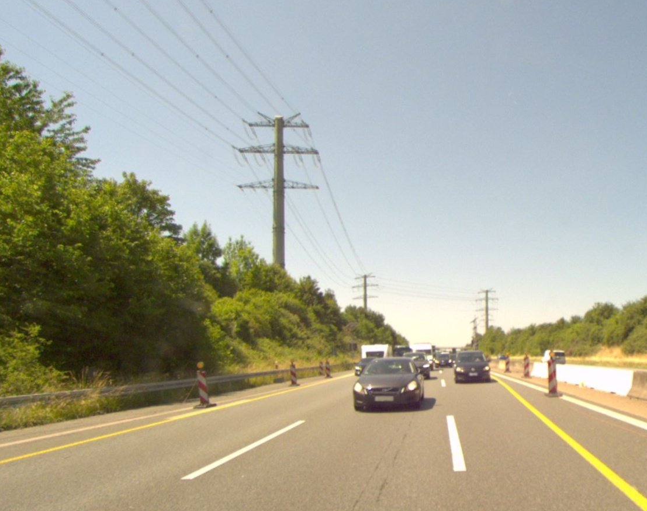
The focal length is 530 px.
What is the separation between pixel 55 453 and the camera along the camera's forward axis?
36.4 ft

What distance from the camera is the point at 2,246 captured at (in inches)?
816

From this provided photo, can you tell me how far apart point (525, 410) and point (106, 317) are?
57.3ft

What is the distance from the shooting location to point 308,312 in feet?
247

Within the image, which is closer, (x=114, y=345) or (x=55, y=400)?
(x=55, y=400)

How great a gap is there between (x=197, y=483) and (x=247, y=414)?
355 inches

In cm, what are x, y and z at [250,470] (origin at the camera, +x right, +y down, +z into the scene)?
(-103, 319, 797)

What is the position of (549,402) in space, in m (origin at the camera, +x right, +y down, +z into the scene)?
(6.98, 4.45, 14.93)

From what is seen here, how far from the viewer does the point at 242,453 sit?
9548 millimetres

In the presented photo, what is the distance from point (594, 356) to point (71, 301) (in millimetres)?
68252

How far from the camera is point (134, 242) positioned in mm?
26597

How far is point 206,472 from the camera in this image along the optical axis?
26.7ft

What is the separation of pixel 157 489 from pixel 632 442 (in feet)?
24.0

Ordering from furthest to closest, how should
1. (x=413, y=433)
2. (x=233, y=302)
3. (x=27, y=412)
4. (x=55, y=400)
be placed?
(x=233, y=302) > (x=55, y=400) > (x=27, y=412) > (x=413, y=433)

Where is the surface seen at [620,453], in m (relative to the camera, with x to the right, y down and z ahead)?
(4.50, 2.96, 6.97)

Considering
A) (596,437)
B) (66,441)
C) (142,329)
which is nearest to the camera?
(596,437)

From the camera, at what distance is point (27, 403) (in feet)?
52.4

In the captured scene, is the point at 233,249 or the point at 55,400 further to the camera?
the point at 233,249

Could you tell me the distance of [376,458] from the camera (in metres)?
8.03

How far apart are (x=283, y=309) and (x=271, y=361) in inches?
928

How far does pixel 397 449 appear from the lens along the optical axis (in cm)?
872

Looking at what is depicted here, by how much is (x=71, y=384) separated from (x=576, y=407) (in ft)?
54.9

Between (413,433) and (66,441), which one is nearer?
(413,433)
